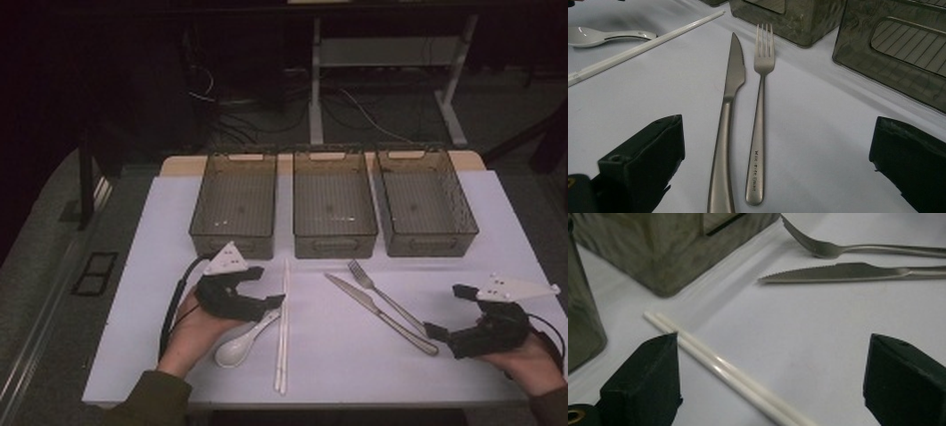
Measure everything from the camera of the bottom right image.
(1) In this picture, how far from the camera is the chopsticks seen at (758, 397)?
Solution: approximately 6.6 in
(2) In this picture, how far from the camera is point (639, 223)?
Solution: approximately 6.5 in
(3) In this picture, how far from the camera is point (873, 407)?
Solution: approximately 3.7 in
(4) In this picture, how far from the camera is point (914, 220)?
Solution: approximately 12.7 in
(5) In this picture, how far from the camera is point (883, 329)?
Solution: approximately 8.5 in
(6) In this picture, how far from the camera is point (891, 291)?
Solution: approximately 9.6 in
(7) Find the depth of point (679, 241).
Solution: approximately 7.1 in
